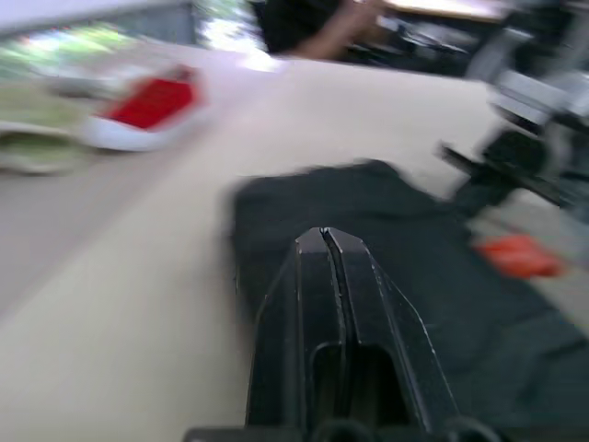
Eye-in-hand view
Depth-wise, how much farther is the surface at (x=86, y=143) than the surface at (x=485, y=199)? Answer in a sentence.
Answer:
The range offset of the surface at (x=86, y=143) beyond the surface at (x=485, y=199) is 0.069 meters.
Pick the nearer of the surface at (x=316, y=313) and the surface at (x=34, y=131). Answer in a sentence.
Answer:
Checking the surface at (x=316, y=313) against the surface at (x=34, y=131), the one with less depth is the surface at (x=316, y=313).
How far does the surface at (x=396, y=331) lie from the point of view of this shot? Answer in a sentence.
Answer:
The surface at (x=396, y=331) lies at roughly 0.062 meters from the camera.
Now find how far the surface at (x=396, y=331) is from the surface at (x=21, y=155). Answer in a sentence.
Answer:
A straight line from the surface at (x=21, y=155) to the surface at (x=396, y=331) would be 0.359 meters long.
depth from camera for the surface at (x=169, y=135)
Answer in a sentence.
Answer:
The surface at (x=169, y=135) lies at roughly 0.388 meters from the camera.
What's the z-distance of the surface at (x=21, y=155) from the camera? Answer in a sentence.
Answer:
The surface at (x=21, y=155) sits 0.309 meters from the camera.
